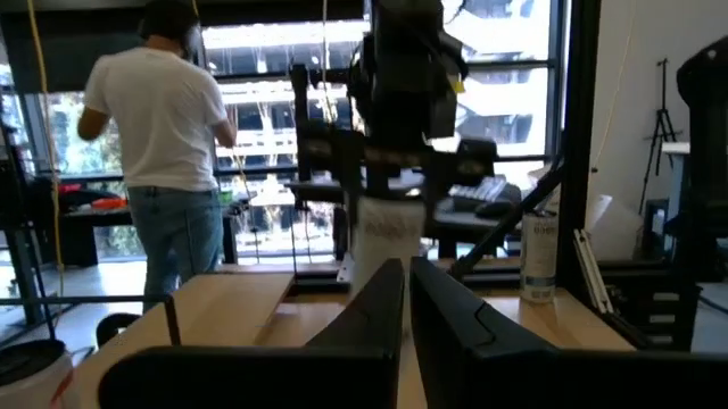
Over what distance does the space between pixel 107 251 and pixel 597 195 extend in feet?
13.666

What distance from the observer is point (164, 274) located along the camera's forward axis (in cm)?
152.0

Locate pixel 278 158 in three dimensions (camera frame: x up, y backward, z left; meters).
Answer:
(0.433, -3.194, 0.773)

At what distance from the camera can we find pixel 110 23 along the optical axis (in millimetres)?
2867

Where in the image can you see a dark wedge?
[405, 307]

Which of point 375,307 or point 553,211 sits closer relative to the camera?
point 375,307

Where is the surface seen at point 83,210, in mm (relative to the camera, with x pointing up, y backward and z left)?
(-13, -2037, 1585)

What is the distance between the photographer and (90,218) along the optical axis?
191.1cm

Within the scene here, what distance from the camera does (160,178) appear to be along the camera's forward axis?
1425 mm

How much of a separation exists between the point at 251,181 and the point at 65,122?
156.7cm

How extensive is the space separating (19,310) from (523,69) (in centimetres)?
429.1

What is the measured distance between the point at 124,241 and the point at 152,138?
2.194 meters

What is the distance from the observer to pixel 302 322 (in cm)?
59.8

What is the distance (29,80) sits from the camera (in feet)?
9.491

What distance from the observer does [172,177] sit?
56.53 inches

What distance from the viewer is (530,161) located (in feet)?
11.275

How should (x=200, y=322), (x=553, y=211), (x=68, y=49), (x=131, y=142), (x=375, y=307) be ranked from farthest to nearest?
(x=68, y=49), (x=131, y=142), (x=553, y=211), (x=200, y=322), (x=375, y=307)

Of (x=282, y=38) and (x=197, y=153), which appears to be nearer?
(x=197, y=153)
